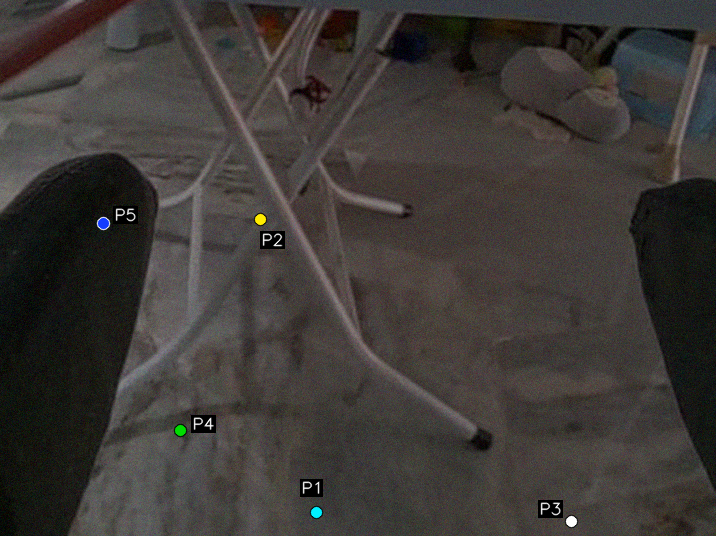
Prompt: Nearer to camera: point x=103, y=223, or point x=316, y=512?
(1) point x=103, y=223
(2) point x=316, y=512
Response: 1

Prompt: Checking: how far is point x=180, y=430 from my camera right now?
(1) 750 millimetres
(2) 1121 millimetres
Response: 2

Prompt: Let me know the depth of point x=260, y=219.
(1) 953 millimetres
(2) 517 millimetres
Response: 1

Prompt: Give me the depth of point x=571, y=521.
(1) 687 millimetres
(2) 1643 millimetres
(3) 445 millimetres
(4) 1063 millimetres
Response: 4

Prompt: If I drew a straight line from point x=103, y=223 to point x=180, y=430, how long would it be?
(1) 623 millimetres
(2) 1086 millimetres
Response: 2

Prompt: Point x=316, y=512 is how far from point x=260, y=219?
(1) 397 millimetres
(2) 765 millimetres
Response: 1

